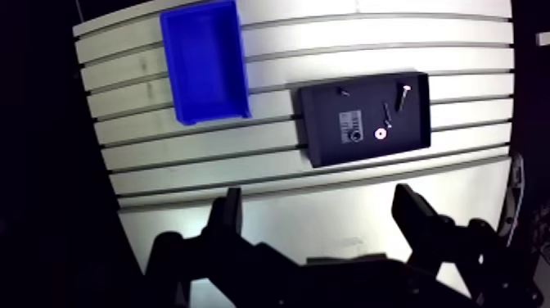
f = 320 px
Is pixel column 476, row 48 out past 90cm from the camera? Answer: no
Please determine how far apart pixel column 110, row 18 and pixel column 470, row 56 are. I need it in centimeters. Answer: ~61.8cm
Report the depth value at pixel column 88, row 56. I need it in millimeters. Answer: ~456mm
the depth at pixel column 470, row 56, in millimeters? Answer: ~447mm
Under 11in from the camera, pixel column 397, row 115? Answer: no
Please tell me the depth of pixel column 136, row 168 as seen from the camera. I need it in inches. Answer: ~21.1in
